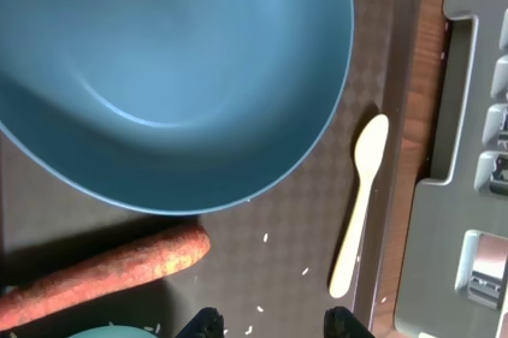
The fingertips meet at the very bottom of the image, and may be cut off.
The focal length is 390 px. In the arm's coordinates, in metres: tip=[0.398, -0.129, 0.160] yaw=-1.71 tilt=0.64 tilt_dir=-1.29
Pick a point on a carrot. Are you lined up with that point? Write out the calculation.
Carrot: at (87, 279)
Spot straight below the gripper: (134, 216)
Error right in the image ≈ -0.020 m
Error up in the image ≈ -0.038 m
Image right, in the arm's axes = (cos(yaw), sin(yaw)) = (cos(-1.71), sin(-1.71)) = (-0.139, -0.990)
Image up, in the arm's axes = (-sin(yaw), cos(yaw)) = (0.990, -0.139)
Move = error right × image right + error up × image up = -0.020 × (-0.139, -0.990) + (-0.038) × (0.990, -0.139) = (-0.035, 0.025) m
Target = tip + move = (0.398, -0.129) + (-0.035, 0.025) = (0.363, -0.104) m
Distance to move = √((-0.035)² + 0.025²) = 0.043 m
Lined up (within 0.02 m)? 0.043 ≥ 0.02, so no
